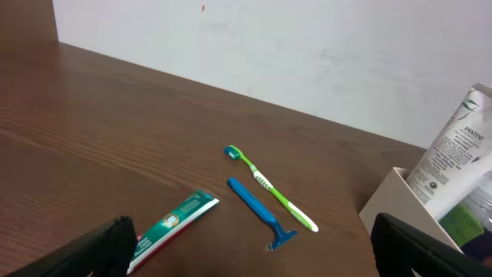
Seen from the camera, the white Pantene tube at (455, 162) lies at a depth of 25 centimeters.
Compared with the fingertips, the white Pantene tube at (455, 162) sits off to the side by 21 centimeters right.
The side-to-side move that centers the gripper on the teal toothpaste tube at (201, 202) is 6 centimeters left.
The z-distance from the camera to the long blue handle at (238, 188) is 33 centimeters.
From the end effector fingertips to the toothbrush at (231, 150) it is 31 centimeters.
